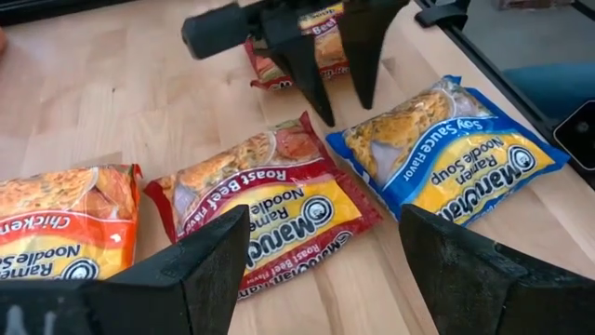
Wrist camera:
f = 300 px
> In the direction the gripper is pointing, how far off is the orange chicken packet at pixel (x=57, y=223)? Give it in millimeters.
91
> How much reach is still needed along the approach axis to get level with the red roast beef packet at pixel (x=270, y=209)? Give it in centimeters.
9.0
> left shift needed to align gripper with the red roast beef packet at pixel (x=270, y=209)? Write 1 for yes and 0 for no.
1
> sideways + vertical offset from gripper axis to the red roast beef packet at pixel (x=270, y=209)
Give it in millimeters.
31 left / 41 down
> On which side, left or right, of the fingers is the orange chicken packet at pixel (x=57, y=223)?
left
